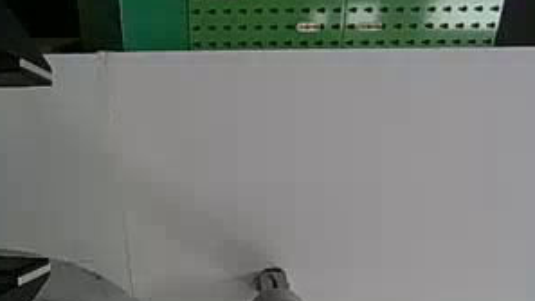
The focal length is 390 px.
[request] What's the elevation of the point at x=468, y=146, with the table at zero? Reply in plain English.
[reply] It's 0 millimetres up.
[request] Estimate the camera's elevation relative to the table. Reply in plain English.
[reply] It's 444 millimetres up.
